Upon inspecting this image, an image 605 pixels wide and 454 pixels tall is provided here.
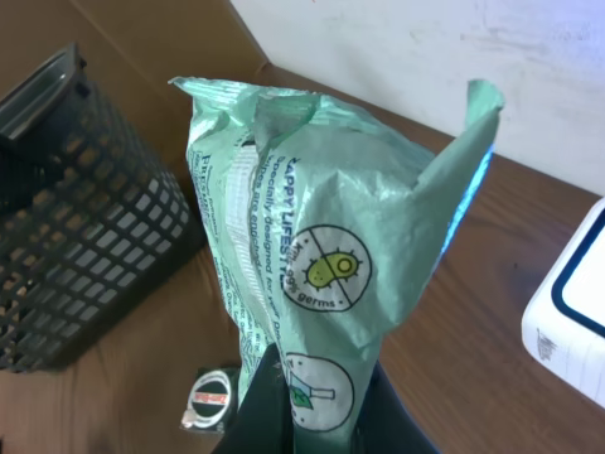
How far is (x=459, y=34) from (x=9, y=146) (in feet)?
1.25

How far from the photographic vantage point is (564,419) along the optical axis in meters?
0.28

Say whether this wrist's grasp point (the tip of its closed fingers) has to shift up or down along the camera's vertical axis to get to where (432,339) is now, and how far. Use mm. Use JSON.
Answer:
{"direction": "down", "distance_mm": 65}

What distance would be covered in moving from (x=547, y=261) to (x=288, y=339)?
0.35 metres

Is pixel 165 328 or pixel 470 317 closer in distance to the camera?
pixel 470 317

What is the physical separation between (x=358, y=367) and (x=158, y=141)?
89.3cm

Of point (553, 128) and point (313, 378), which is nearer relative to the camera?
point (313, 378)

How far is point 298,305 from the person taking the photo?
66 millimetres

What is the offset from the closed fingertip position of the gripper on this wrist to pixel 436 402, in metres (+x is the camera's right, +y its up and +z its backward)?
(0.108, -0.107, -0.233)

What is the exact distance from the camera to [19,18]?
2.211 feet

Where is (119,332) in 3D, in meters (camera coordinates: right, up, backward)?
(-0.270, -0.155, -0.603)

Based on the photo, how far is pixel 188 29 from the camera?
0.80 m

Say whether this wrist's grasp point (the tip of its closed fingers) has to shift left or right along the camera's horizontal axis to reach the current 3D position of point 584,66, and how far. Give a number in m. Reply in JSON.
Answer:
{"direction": "right", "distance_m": 0.191}

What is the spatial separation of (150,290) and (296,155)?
1.943ft

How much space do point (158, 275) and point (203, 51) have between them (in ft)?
1.59

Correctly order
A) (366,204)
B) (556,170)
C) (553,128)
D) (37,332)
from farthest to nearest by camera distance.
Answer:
(37,332) → (556,170) → (553,128) → (366,204)

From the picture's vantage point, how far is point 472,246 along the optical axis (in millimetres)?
392

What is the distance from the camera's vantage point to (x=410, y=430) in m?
0.06

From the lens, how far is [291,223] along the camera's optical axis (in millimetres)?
66

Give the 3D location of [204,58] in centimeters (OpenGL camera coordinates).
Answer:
(-20.0, 34.5, -83.5)

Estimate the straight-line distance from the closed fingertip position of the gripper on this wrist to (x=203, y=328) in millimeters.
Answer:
450

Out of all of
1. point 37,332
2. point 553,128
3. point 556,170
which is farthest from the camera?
point 37,332

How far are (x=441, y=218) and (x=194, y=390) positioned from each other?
425mm

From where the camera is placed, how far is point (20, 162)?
33.8 cm

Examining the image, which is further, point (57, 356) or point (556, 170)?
point (57, 356)

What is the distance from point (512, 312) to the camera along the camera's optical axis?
13.32 inches

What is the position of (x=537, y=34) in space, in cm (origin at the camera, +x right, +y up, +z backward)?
(16.5, 13.5, -28.3)
